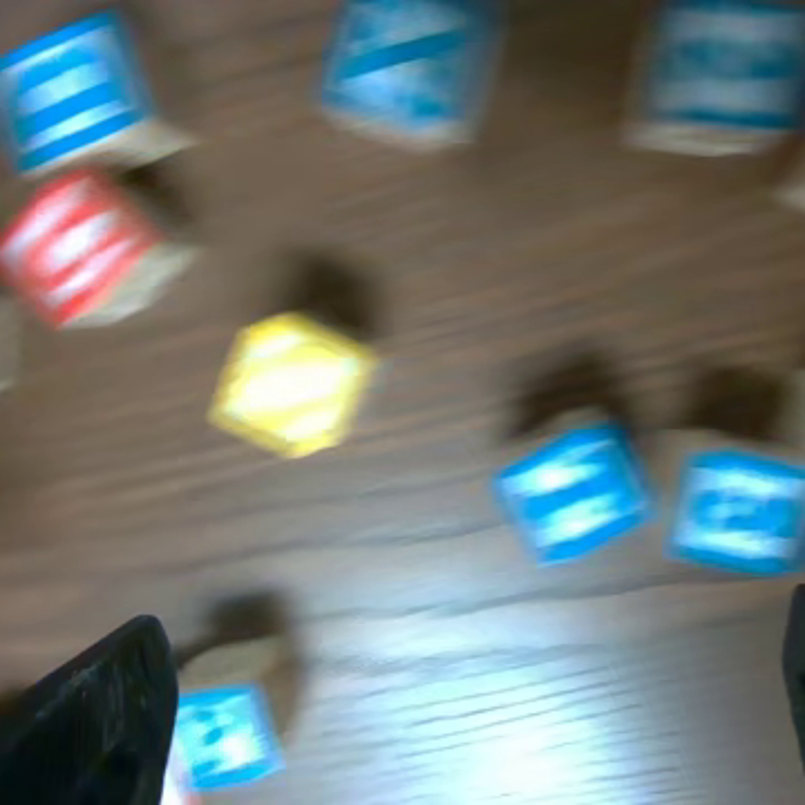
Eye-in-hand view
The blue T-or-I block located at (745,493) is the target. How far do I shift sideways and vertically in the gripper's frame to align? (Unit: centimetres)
Right by 7.5 cm / down by 3.0 cm

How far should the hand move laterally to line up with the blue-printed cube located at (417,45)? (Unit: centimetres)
Left by 1.1 cm

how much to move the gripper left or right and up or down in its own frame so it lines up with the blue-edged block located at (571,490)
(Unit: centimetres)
Right by 3.0 cm / down by 3.2 cm

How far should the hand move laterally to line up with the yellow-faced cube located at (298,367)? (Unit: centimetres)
Left by 4.4 cm

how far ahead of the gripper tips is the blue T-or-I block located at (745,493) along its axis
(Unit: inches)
3.6 in

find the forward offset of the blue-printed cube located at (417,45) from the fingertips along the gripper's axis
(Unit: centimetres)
13.0 cm

